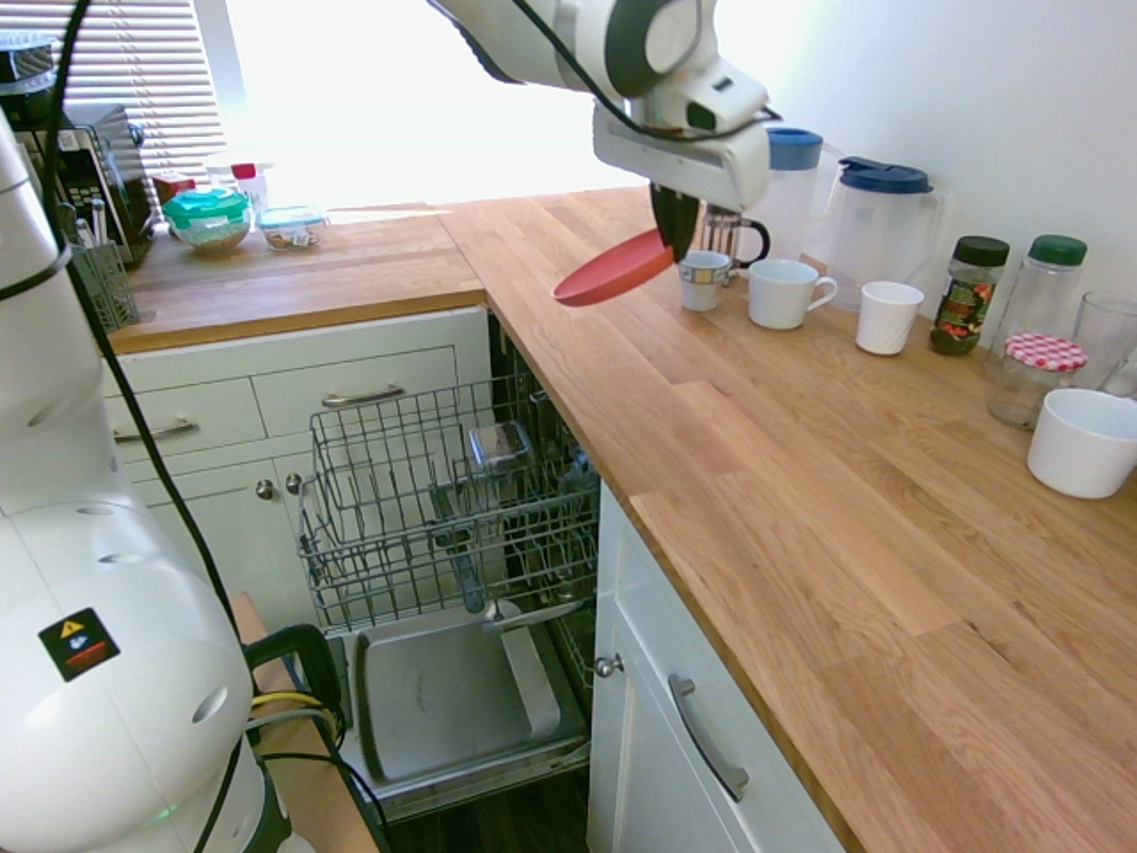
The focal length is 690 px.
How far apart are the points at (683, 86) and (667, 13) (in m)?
0.096
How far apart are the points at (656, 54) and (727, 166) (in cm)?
14.6
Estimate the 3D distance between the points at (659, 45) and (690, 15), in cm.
4.1
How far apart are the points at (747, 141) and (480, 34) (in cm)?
24.6
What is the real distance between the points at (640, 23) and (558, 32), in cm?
6.4
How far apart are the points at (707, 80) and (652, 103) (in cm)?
5.1
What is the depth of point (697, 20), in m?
0.544
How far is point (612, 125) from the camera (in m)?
0.709
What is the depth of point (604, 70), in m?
0.519
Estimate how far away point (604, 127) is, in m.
0.715
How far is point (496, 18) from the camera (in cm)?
54.2
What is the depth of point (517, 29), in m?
0.540
